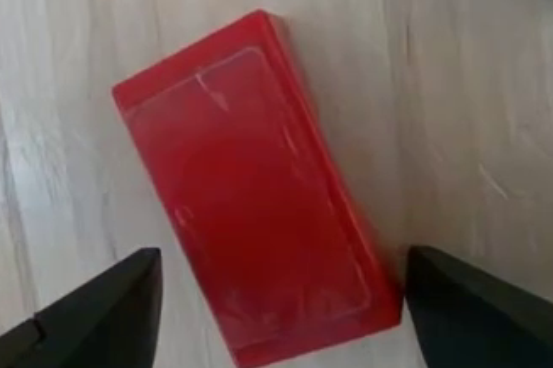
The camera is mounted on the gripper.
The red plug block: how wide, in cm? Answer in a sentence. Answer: The span of the red plug block from edge to edge is 3.2cm.
